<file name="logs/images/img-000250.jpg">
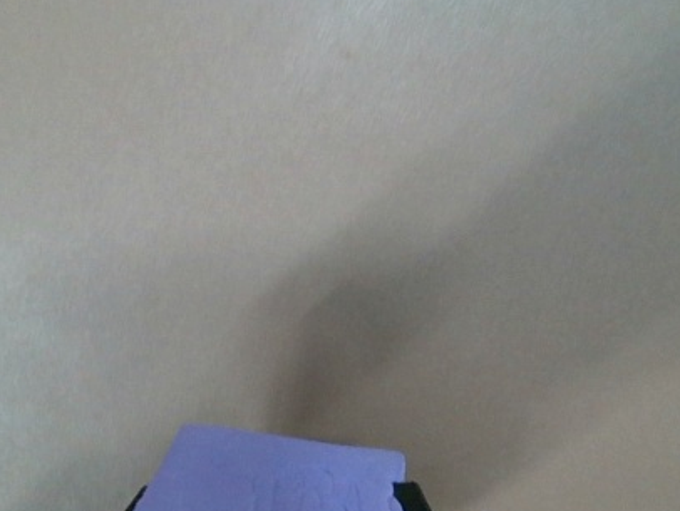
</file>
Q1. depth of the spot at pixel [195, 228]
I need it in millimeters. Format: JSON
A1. {"value_mm": 198}

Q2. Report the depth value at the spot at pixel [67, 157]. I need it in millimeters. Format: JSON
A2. {"value_mm": 193}

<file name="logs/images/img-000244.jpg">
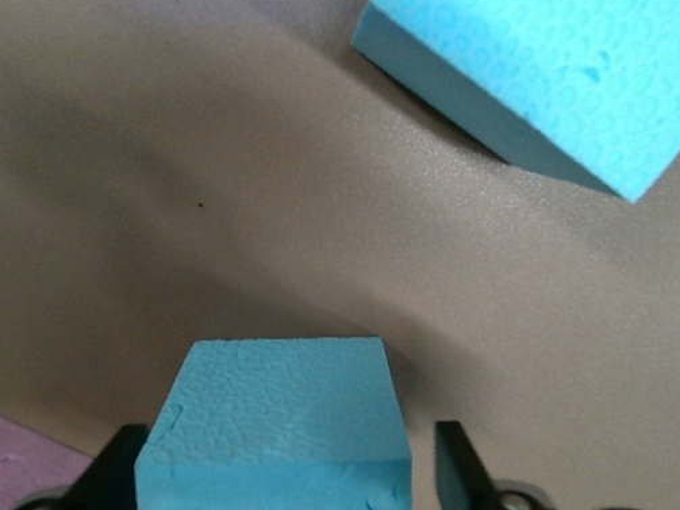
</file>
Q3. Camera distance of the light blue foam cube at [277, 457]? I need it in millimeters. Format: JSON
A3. {"value_mm": 109}

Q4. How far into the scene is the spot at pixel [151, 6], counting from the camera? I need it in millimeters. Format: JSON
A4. {"value_mm": 135}

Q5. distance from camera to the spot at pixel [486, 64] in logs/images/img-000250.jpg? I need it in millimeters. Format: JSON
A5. {"value_mm": 193}

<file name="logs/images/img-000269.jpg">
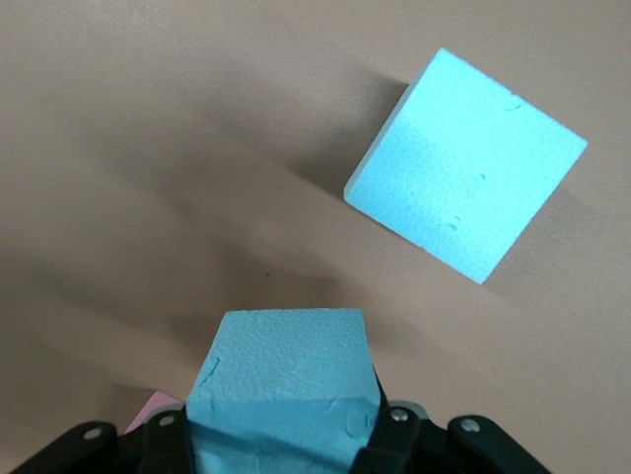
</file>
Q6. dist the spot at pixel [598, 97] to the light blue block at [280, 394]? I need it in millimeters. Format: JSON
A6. {"value_mm": 192}

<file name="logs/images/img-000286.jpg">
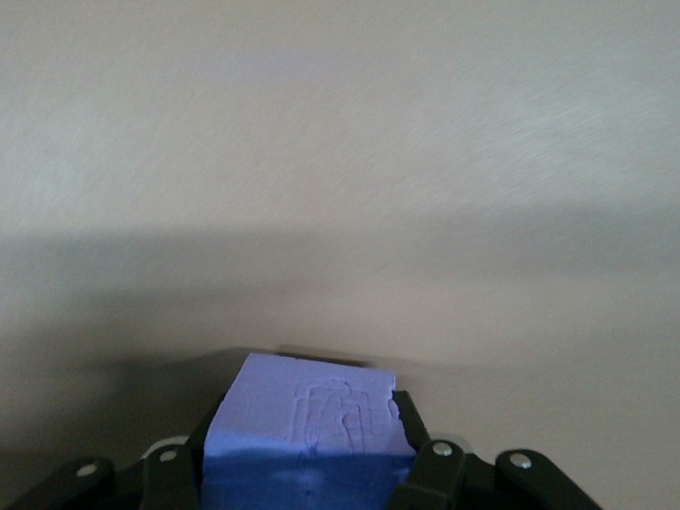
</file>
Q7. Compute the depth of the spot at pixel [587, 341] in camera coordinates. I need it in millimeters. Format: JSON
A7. {"value_mm": 186}

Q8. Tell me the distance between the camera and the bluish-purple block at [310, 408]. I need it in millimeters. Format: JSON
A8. {"value_mm": 131}

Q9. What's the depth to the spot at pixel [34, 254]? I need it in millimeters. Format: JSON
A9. {"value_mm": 178}

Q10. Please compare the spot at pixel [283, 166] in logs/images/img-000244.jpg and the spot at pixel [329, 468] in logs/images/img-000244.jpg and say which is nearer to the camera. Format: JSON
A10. {"value": "spot at pixel [329, 468] in logs/images/img-000244.jpg"}

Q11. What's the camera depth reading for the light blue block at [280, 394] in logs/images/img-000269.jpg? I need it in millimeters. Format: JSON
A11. {"value_mm": 115}

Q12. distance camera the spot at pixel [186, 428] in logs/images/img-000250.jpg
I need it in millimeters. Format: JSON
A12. {"value_mm": 166}

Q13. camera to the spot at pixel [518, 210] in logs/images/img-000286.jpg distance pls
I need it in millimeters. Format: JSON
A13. {"value_mm": 179}

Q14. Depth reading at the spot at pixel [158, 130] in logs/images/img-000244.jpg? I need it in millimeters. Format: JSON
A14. {"value_mm": 144}

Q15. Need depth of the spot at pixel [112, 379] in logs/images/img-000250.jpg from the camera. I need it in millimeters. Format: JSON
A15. {"value_mm": 204}

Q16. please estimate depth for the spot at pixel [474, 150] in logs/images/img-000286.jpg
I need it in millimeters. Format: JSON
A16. {"value_mm": 175}

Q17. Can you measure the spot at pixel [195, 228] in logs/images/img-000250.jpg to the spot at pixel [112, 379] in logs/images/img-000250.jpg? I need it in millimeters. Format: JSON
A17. {"value_mm": 56}

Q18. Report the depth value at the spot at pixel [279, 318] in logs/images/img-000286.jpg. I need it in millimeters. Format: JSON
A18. {"value_mm": 183}

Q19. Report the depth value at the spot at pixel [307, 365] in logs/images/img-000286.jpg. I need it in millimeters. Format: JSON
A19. {"value_mm": 162}

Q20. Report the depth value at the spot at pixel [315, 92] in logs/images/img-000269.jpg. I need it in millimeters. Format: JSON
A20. {"value_mm": 184}

